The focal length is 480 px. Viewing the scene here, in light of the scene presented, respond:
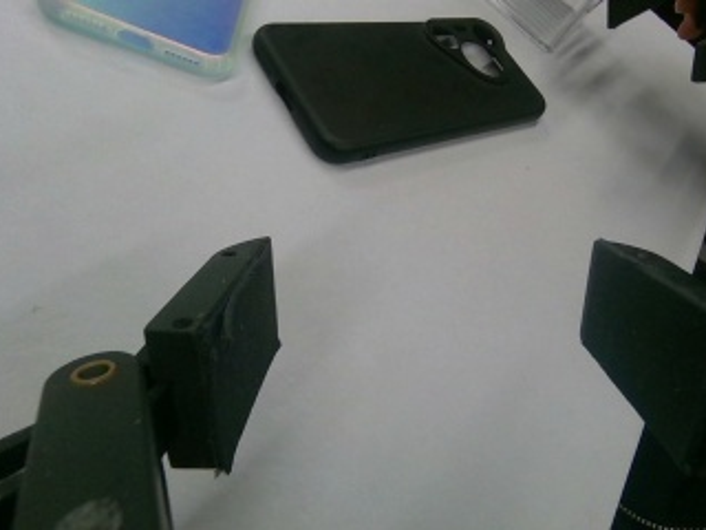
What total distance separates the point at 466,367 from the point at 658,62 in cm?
38.7

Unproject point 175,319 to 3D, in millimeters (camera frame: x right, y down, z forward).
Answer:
(-25, 8, 69)

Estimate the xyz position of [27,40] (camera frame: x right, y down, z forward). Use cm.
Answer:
(-11.8, -8.2, 17.9)

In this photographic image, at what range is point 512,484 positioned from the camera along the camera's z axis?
0.17m

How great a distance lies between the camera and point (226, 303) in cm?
7.6

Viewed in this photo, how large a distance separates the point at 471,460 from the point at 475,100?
0.18m

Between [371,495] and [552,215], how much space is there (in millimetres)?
171

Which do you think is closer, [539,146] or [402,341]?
[402,341]

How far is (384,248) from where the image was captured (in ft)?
0.64

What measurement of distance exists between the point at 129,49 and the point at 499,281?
0.595 ft

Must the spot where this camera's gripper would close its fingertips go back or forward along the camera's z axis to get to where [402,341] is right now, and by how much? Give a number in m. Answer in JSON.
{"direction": "forward", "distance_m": 0.065}

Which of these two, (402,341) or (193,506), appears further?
(402,341)

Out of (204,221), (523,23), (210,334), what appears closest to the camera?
(210,334)

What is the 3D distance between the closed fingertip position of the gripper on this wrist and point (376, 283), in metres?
0.07

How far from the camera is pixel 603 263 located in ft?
0.32

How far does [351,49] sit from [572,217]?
145mm

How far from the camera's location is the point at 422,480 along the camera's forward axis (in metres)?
0.15

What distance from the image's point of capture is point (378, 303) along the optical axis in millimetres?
181

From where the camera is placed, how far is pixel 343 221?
193 millimetres

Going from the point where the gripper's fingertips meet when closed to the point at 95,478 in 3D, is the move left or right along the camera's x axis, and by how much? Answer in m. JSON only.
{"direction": "left", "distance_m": 0.042}

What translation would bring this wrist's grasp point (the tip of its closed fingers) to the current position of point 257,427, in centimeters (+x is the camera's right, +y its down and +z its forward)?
(-4.5, 4.2, 3.2)

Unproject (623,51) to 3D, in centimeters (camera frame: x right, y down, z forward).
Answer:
(22.6, -17.8, 38.3)

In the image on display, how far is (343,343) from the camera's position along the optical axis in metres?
0.17

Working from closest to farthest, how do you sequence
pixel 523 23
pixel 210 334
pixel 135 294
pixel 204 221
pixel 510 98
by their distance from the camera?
pixel 210 334 < pixel 135 294 < pixel 204 221 < pixel 510 98 < pixel 523 23

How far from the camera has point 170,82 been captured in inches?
7.66

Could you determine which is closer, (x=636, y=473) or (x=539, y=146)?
(x=636, y=473)

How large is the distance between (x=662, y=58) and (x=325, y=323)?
1.414 feet
